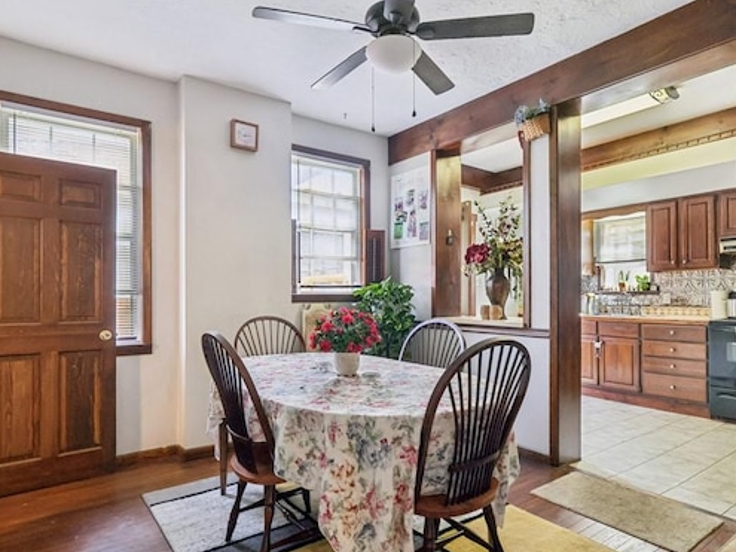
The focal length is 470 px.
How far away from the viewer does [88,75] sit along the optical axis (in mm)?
3367

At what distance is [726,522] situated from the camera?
232 centimetres

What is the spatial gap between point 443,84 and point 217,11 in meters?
1.35

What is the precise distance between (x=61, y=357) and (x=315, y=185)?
2468 mm

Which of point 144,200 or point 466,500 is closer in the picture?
point 466,500

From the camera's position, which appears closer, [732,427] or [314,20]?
[314,20]

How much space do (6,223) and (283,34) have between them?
6.65 feet

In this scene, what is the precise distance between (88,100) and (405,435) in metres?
3.25

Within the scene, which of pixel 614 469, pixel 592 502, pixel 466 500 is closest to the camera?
pixel 466 500

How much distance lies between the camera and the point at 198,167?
357cm

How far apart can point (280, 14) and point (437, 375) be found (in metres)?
1.83

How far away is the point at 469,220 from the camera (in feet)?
19.6

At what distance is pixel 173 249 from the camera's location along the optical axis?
11.9ft

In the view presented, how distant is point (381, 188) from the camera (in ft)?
15.9

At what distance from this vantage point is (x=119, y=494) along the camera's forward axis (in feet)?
9.38

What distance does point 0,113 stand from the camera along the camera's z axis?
314 cm

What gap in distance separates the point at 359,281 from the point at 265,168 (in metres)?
1.43

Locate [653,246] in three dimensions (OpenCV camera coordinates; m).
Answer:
(3.24, -0.34, 5.18)

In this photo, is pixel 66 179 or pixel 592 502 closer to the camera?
pixel 592 502

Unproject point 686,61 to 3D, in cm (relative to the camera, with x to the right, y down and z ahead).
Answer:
(179, -120, 258)

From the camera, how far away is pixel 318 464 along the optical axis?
1.65 m

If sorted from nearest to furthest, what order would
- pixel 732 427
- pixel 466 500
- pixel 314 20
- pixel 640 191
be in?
pixel 466 500, pixel 314 20, pixel 732 427, pixel 640 191

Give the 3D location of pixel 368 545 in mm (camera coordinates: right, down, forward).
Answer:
(2, 877, 1511)
